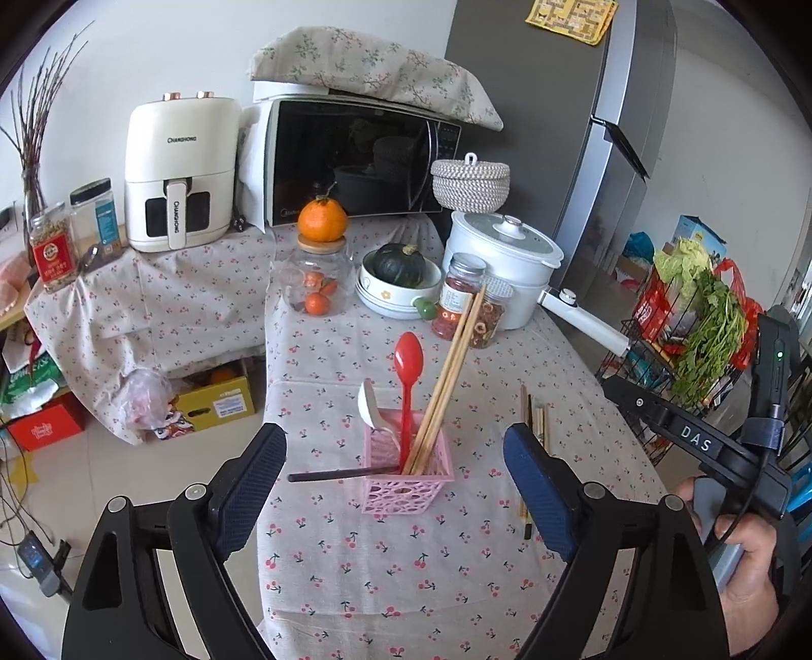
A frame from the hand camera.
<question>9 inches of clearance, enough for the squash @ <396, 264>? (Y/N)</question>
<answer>Y</answer>
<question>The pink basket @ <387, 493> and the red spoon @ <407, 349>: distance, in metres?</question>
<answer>The distance is about 0.136 metres.</answer>
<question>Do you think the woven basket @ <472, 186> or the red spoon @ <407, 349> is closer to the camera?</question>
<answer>Looks like the red spoon.</answer>
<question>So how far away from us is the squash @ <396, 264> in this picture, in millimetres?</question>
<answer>Roughly 541 millimetres from the viewpoint.</answer>
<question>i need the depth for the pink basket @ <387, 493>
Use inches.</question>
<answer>The pink basket @ <387, 493> sits about 10.5 inches away.</answer>
